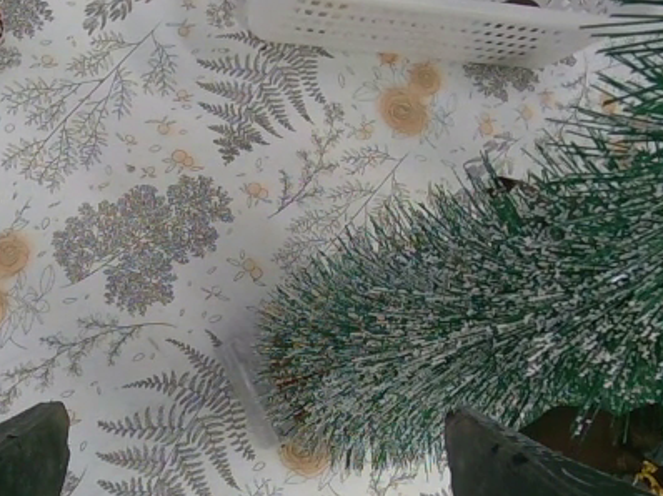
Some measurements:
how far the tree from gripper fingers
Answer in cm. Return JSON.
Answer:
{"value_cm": 10.4}
